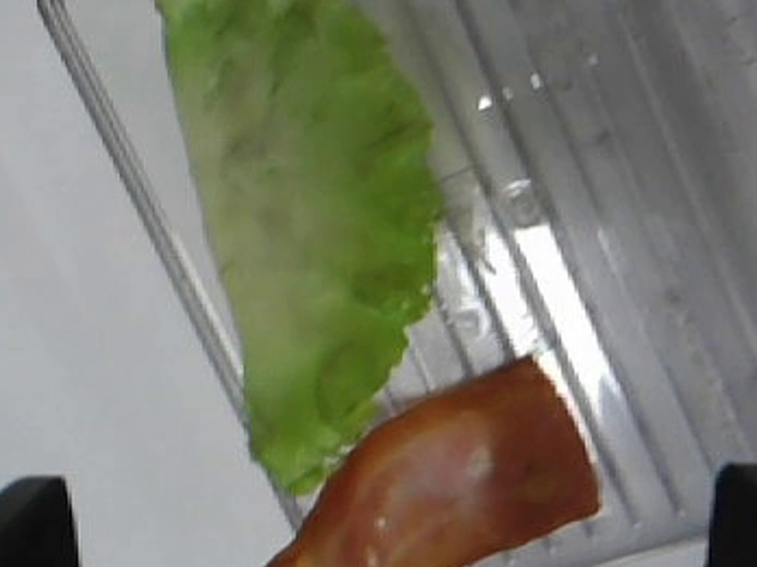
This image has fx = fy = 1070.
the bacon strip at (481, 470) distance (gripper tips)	0.147 metres.
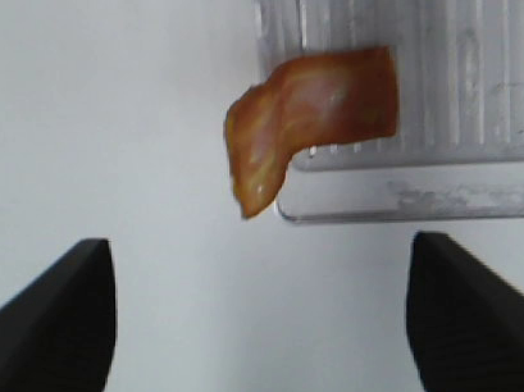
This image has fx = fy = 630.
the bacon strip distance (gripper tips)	0.172 metres.
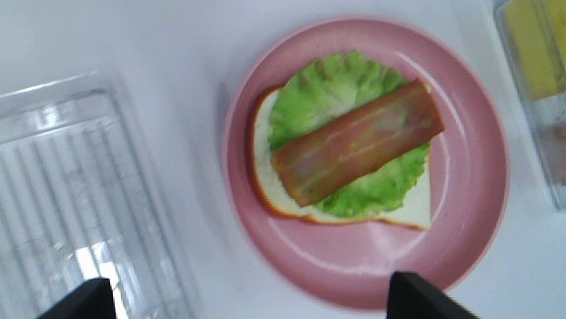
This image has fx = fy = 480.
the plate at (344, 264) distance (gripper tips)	0.244 metres.
